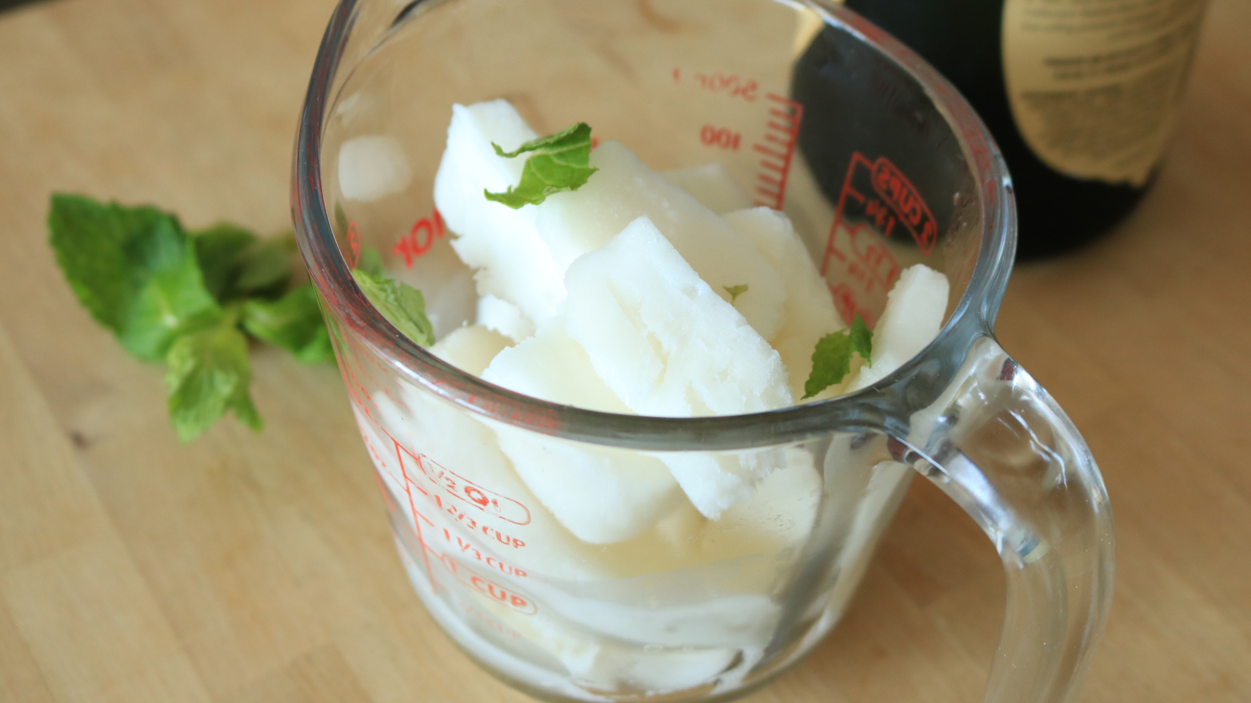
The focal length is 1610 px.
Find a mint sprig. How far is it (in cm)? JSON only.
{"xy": [187, 299], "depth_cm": 27.9}
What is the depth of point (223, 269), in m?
0.29
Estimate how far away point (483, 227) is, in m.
0.24
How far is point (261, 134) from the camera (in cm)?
32.7
